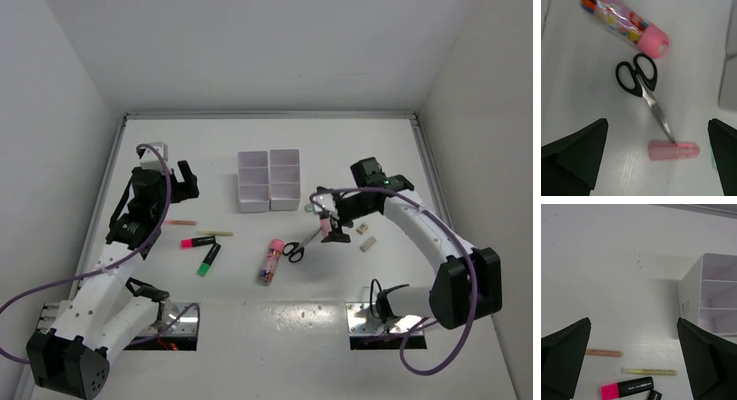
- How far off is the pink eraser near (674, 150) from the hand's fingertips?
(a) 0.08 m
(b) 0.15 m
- b
